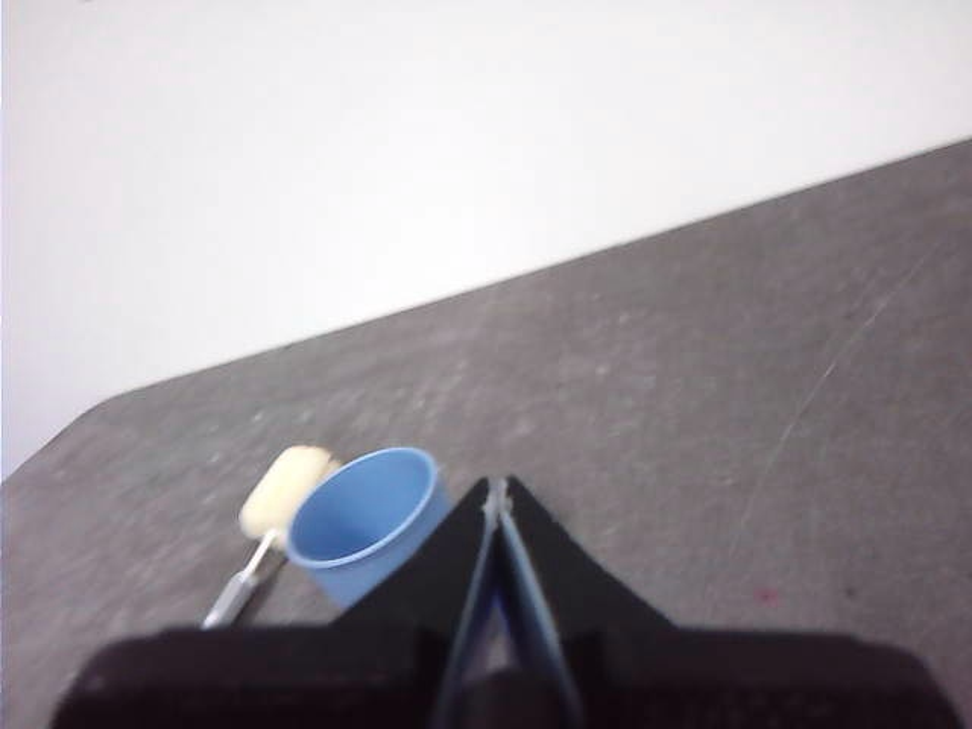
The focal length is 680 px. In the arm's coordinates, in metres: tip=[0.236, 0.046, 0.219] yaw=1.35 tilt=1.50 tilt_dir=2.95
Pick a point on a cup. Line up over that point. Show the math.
Cup: at (362, 524)
Spot straight below the gripper: below the picture
Error right in the picture ~ -0.124 m
Error up in the picture ~ 0.196 m
Picture right, in the arm's axes = (cos(yaw), sin(yaw)) = (cos(1.35), sin(1.35)) = (0.219, 0.976)
Picture up, in the arm's axes = (-sin(yaw), cos(yaw)) = (-0.976, 0.219)
Move = error right * picture right + error up * picture up = -0.124 * (0.219, 0.976) + 0.196 * (-0.976, 0.219) = (-0.218, -0.078) m
Goal = tip + move = (0.236, 0.046) + (-0.218, -0.078) = (0.018, -0.032) m
Distance to move = sqrt((-0.218)**2 + (-0.078)**2) = 0.232 m
Lined up before the move (within 0.02 m)? 0.232 >= 0.02, so no
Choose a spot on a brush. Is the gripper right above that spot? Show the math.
Brush: at (275, 509)
Spot straight below the gripper: below the picture
Error right in the picture ~ -0.240 m
Error up in the picture ~ 0.317 m
Picture right, in the arm's axes = (cos(yaw), sin(yaw)) = (cos(1.35), sin(1.35)) = (0.219, 0.976)
Picture up, in the arm's axes = (-sin(yaw), cos(yaw)) = (-0.976, 0.219)
Move = error right * picture right + error up * picture up = -0.240 * (0.219, 0.976) + 0.317 * (-0.976, 0.219) = (-0.362, -0.165) m
Goal = tip + move = (0.236, 0.046) + (-0.362, -0.165) = (-0.126, -0.119) m
Distance to move = sqrt((-0.362)**2 + (-0.165)**2) = 0.398 m
Lined up (within 0.02 m)? 0.398 >= 0.02, so no
